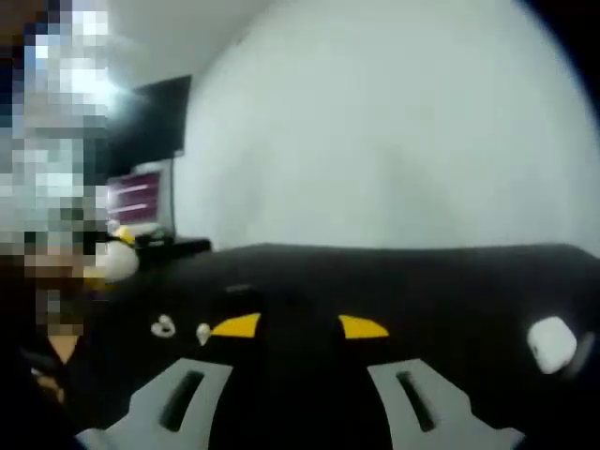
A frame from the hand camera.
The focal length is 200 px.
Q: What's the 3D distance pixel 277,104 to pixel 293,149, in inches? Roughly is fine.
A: Around 10 inches, point to point.
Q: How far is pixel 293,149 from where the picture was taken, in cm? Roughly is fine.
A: Approximately 73 centimeters.
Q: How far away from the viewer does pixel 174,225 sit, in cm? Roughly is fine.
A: Roughly 190 centimeters.
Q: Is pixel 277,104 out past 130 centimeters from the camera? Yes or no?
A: No.
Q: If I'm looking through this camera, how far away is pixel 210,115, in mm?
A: Approximately 1187 millimeters.
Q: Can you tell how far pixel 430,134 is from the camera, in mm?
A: 393 millimeters.
